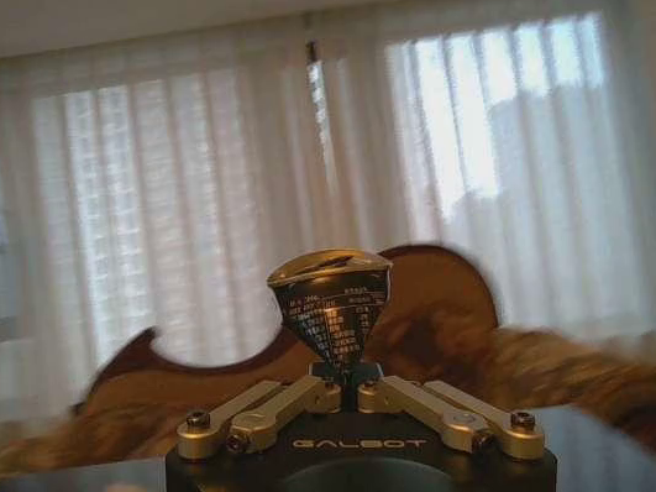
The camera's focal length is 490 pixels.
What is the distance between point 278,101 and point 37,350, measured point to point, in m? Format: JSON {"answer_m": 1.77}
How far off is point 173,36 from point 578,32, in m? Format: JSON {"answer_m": 2.04}
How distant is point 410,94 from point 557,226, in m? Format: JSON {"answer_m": 0.98}
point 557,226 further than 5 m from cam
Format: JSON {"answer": false}
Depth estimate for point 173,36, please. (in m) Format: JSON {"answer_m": 2.46}
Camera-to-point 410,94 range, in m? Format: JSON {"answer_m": 2.46}
